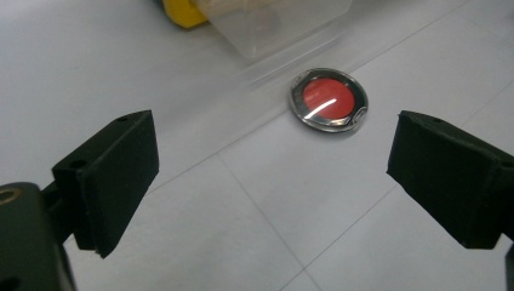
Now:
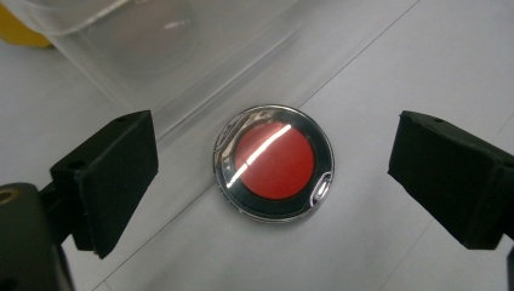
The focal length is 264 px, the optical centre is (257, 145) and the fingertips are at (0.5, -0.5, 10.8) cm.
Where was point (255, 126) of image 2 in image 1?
[317, 79]
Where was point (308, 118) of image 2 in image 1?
[352, 79]
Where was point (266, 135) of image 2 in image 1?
[323, 85]
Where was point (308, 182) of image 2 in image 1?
[350, 112]
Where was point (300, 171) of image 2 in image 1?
[345, 106]
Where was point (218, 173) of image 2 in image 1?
[292, 100]
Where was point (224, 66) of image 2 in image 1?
[295, 49]
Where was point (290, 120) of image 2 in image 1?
[340, 79]
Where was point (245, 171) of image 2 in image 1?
[309, 101]
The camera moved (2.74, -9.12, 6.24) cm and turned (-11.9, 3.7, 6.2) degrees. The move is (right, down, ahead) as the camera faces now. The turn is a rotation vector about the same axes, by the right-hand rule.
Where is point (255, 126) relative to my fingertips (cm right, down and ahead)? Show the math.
Match in image 1: (317, 79)
Lens distortion: small
With the camera's turn undone = (317, 79) rotated by (11.9, -3.7, -6.2) degrees = (292, 12)
Disparity in y = 12 − 126 = -114 px
Pixels from centre = 12 − 145 = -133 px
Depth = (focal length × move down − pixels from centre × move ahead) / disparity = (264 × (-9.12) − (-133) × 6.24) / (-114) = (-2407.68 − (-829.92)) / (-114) = -1577.76 / (-114) = 13.8 cm
Right of the camera = (x − centre x) × depth / focal length = (255 − 257) × 13.8 / 264 = -0.1 cm
Down from the camera = (y − centre y) × depth / focal length = (126 − 145) × 13.8 / 264 = -1.0 cm
Offset = (right, down, depth) − fingertips = (-0.1, -1.0, 13.8) − (0.5, -0.5, 10.8) = (-0.6, -0.5, 3.0) cm
Between the fingers? no
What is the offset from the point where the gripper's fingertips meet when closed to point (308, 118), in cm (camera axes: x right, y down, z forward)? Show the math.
Match in image 1: (352, 79)
Lens distortion: small
With the camera's turn undone = (352, 79) rotated by (11.9, -3.7, -6.2) degrees = (329, 9)
Disparity in y = 9 − 118 = -109 px
Pixels from centre = 9 − 145 = -136 px
Depth = (focal length × move down − pixels from centre × move ahead) / disparity = (264 × (-9.12) − (-136) × 6.24) / (-109) = (-2407.68 − (-848.64)) / (-109) = -1559.04 / (-109) = 14.3 cm
Right of the camera = (x − centre x) × depth / focal length = (308 − 257) × 14.3 / 264 = 2.8 cm
Down from the camera = (y − centre y) × depth / focal length = (118 − 145) × 14.3 / 264 = -1.5 cm
Offset = (right, down, depth) − fingertips = (2.8, -1.5, 14.3) − (0.5, -0.5, 10.8) = (2.3, -1.0, 3.5) cm
Between the fingers? no
